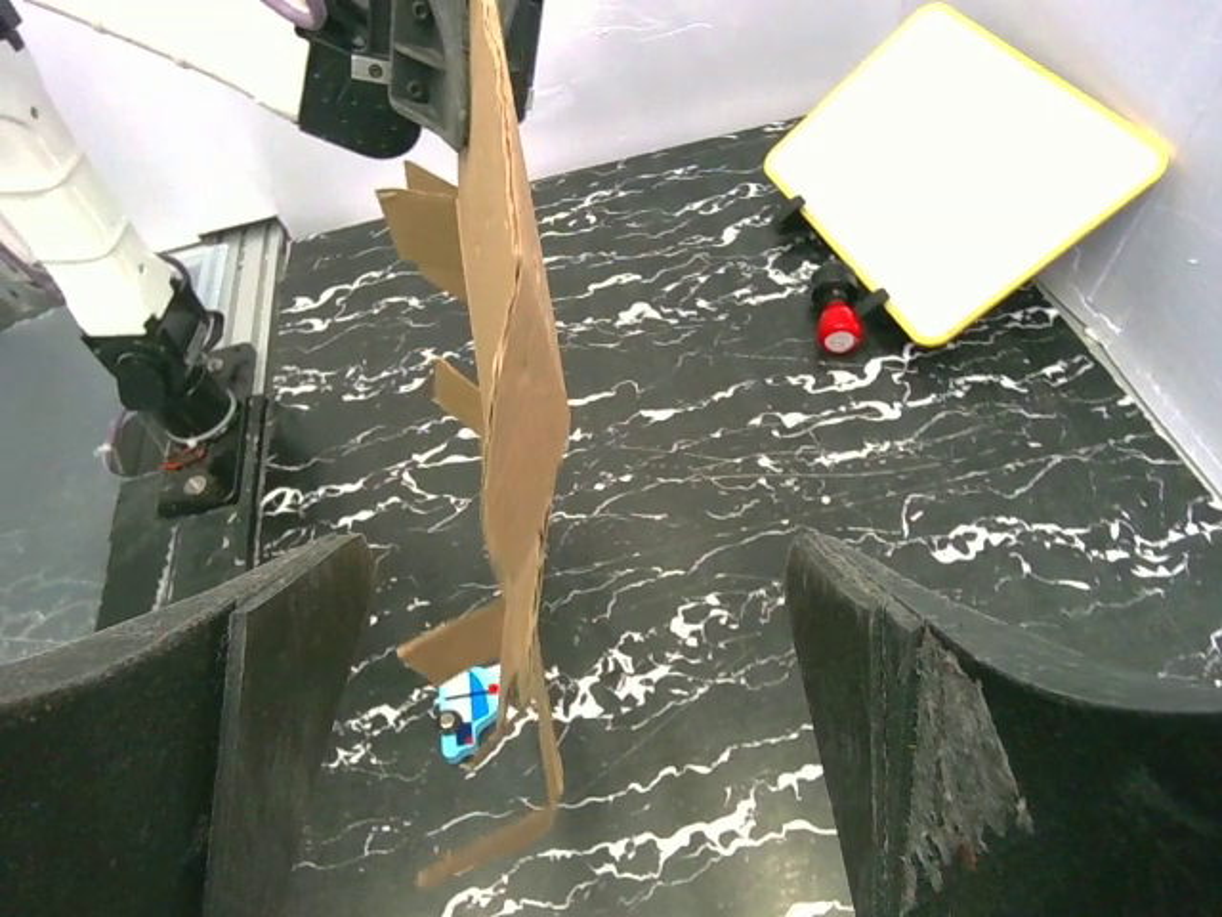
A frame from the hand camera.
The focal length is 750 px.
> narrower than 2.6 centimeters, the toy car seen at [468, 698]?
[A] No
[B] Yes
A
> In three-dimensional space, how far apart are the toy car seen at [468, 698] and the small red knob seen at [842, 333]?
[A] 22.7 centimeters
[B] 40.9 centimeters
B
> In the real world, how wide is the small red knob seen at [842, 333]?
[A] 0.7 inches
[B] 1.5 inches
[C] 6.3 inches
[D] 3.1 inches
B
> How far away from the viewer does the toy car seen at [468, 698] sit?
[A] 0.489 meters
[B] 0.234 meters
A
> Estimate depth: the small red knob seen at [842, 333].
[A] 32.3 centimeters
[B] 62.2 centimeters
B
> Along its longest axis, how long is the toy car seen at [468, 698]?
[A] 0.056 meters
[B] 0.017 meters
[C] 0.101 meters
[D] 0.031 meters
A
